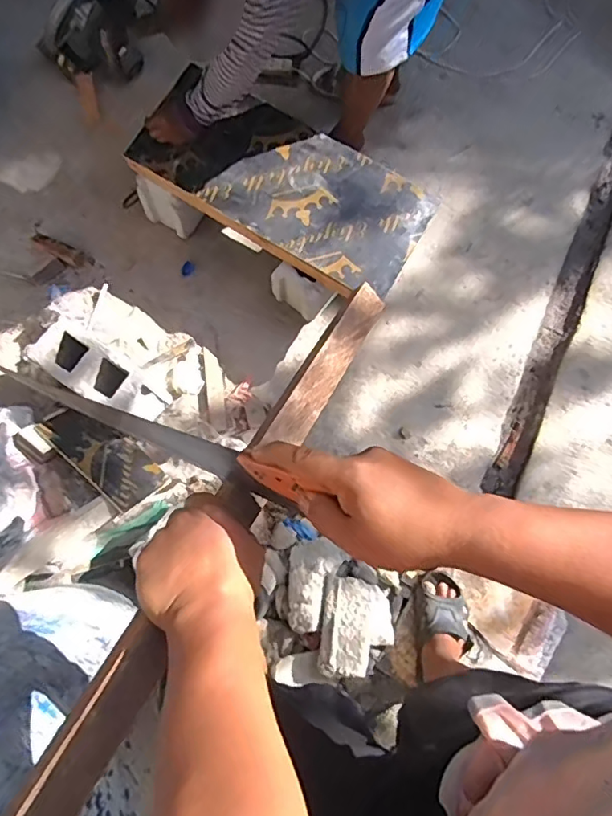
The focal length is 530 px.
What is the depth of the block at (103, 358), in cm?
122.4
